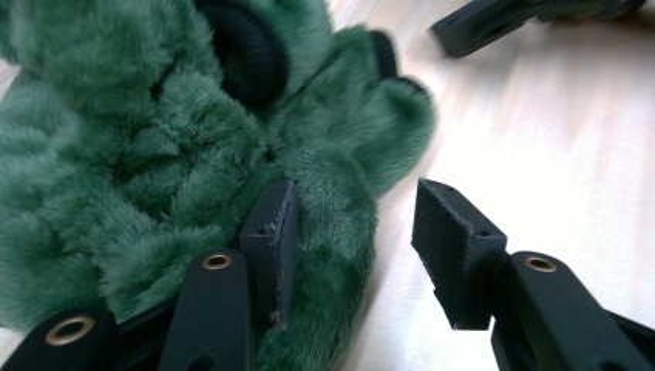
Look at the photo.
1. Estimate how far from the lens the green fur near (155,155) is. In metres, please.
0.105m
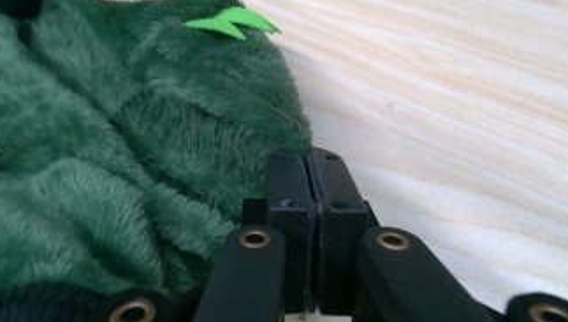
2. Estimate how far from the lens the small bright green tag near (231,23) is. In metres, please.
0.129m
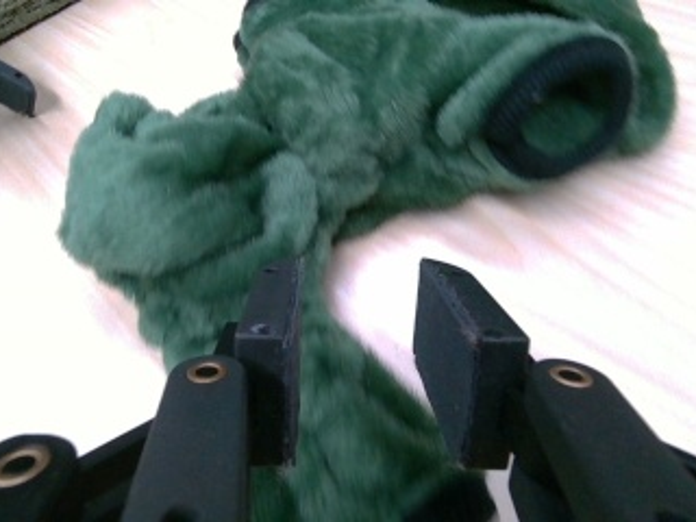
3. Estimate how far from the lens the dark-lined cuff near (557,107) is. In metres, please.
0.159m
